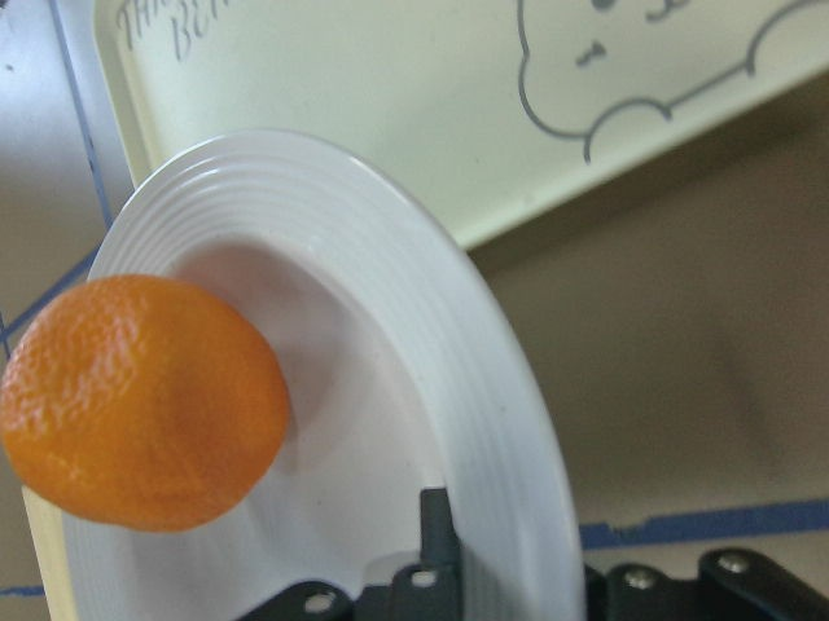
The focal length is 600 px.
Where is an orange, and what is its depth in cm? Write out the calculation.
Location: (145, 395)
Endpoints: (20, 343), (268, 466)
Span in the image = sqrt((268 - 20)^2 + (466 - 343)^2) = 277 px
Physical span ≈ 8.1 cm
Distance from the camera = focal length * physical span / span in the image = 600 * 8.1 / 277 = 17.5 cm
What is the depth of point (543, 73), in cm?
23.3
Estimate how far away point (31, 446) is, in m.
0.167
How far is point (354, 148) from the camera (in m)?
0.293
